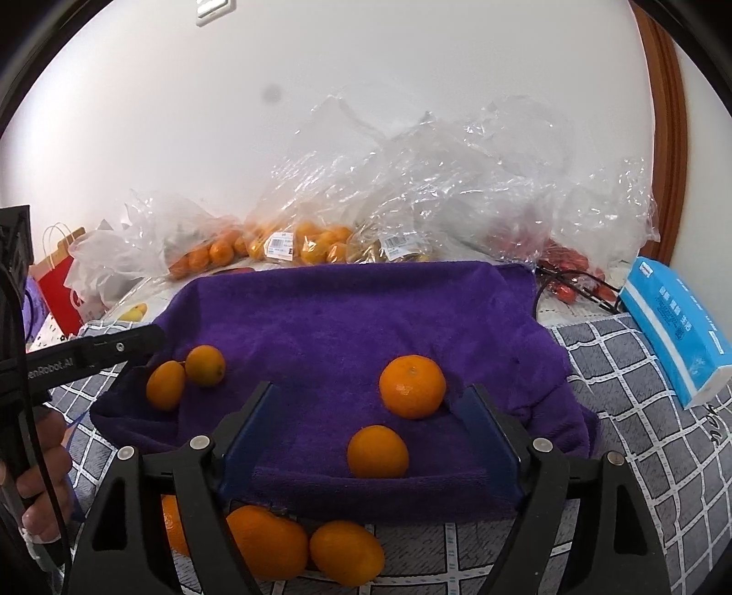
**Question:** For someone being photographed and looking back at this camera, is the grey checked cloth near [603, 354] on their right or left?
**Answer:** left

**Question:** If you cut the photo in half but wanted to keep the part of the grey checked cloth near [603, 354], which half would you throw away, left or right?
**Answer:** left

